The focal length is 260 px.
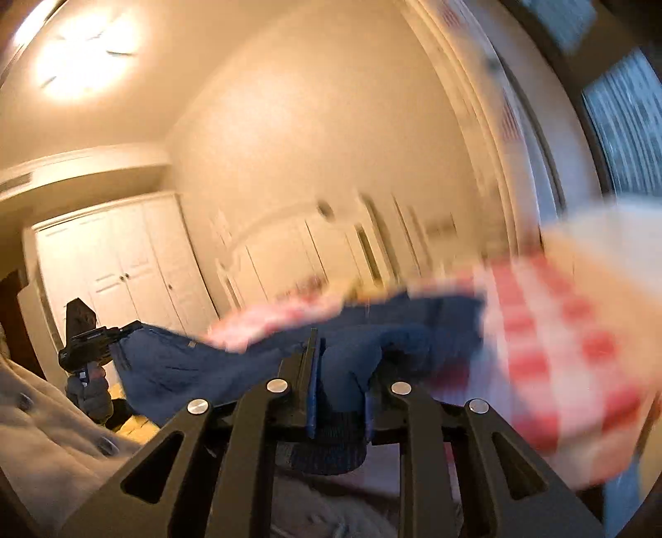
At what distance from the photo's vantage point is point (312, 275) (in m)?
1.786

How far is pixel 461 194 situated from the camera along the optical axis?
48.46 inches

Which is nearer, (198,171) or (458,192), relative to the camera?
(458,192)

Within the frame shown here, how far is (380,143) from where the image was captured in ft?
4.400

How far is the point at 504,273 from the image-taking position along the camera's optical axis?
0.559 m

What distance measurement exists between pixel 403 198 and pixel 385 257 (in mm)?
371

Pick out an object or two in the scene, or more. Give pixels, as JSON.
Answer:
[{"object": "beige buttoned coat", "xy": [50, 439]}]

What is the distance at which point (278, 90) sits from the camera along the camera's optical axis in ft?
4.869

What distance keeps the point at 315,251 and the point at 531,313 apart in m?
1.464

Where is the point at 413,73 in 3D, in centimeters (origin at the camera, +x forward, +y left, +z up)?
(108.6, -46.3, 115.4)

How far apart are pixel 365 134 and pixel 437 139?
0.434 meters

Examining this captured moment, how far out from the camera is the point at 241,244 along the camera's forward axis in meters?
2.015

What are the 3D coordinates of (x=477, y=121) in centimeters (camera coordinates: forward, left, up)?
(82.0, -61.4, 64.9)

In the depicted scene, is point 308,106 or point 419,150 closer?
point 419,150

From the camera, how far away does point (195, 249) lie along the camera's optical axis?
2.416 meters

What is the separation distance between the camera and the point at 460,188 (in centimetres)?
122.5

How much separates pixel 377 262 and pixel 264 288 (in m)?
0.999

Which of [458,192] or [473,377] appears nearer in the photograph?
[473,377]
